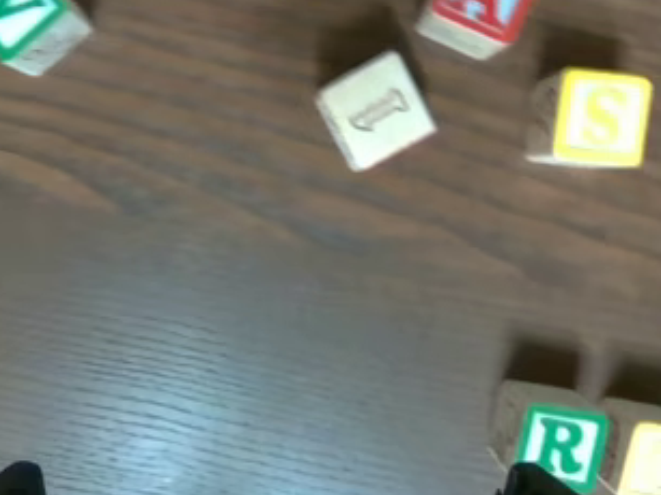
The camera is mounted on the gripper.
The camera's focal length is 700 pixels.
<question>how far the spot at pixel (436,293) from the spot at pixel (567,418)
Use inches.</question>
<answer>2.5 inches</answer>
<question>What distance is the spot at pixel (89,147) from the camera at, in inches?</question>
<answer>10.4 inches</answer>
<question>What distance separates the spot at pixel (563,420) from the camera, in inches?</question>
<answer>10.0 inches</answer>
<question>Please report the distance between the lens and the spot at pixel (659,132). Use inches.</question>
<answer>10.9 inches</answer>
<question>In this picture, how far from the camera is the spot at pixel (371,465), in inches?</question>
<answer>11.1 inches</answer>
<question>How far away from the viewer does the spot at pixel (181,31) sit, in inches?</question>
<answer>10.3 inches</answer>
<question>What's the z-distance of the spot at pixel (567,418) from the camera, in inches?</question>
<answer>10.0 inches</answer>
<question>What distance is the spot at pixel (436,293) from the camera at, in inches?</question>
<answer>10.9 inches</answer>
